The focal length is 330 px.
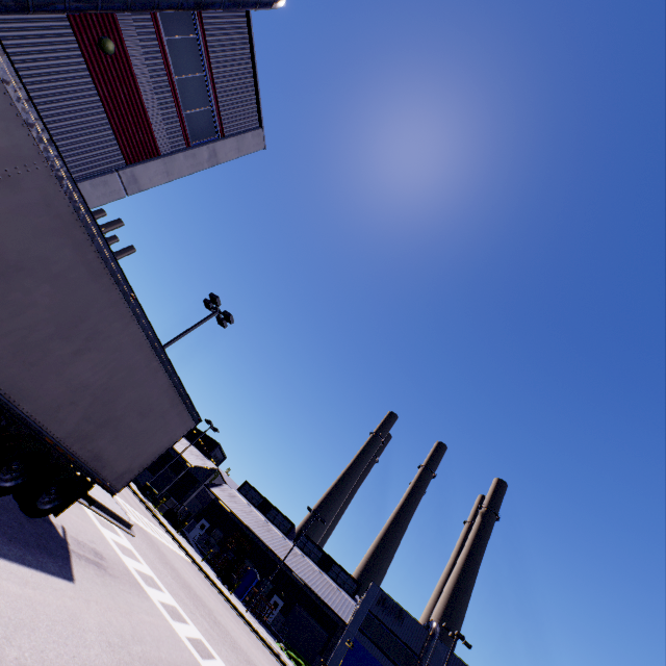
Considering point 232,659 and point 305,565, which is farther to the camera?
point 305,565

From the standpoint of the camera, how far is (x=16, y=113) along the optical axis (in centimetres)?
455

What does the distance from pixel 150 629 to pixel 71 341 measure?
7169 mm

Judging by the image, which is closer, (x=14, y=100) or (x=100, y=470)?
(x=14, y=100)

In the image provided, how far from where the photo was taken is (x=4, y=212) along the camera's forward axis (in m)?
4.87

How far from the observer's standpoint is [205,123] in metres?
14.6

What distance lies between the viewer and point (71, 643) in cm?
490

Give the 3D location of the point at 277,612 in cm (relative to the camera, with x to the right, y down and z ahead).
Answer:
(-685, 3440, 4100)

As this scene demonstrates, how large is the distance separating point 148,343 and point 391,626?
42.0 meters

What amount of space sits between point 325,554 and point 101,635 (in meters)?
49.7

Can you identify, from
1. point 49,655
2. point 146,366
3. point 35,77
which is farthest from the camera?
point 35,77

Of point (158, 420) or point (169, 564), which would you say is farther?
point (169, 564)

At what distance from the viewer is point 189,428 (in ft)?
33.3

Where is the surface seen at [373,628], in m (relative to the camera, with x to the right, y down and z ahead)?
(4.18, 30.76, 34.72)

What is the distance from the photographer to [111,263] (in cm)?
634

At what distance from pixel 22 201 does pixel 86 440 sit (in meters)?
5.16

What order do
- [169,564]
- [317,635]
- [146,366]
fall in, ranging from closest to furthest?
[146,366] < [169,564] < [317,635]

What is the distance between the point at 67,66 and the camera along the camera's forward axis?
10.2 m

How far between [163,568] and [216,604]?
8.16 meters

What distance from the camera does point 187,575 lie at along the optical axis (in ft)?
64.8

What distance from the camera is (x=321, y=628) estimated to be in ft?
132

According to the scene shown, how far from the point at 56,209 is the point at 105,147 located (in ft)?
29.3

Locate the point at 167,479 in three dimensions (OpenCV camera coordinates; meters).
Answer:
(-22.97, 20.24, 46.09)
